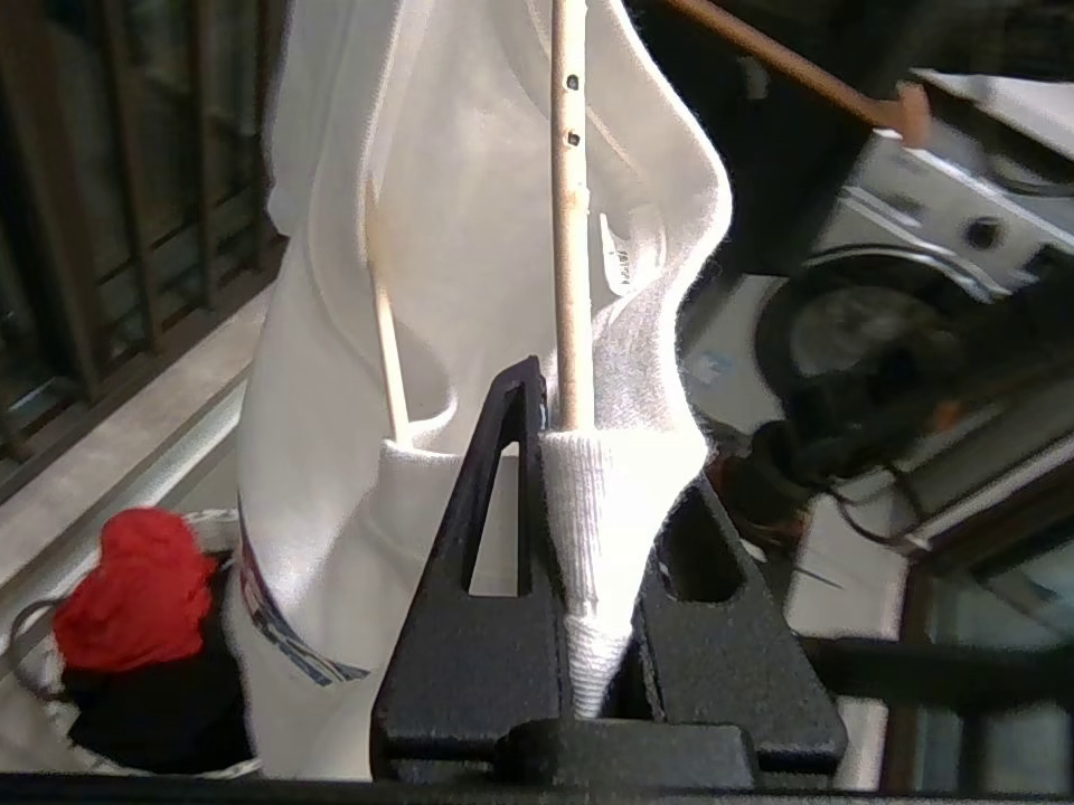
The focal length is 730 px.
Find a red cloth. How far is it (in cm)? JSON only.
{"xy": [132, 611], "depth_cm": 88.2}
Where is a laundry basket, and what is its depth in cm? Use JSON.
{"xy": [38, 663], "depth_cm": 88.9}
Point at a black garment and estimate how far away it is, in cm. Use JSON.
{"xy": [162, 711], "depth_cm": 86.1}
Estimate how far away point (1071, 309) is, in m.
0.444
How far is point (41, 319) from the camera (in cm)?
94.4
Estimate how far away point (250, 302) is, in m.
1.292
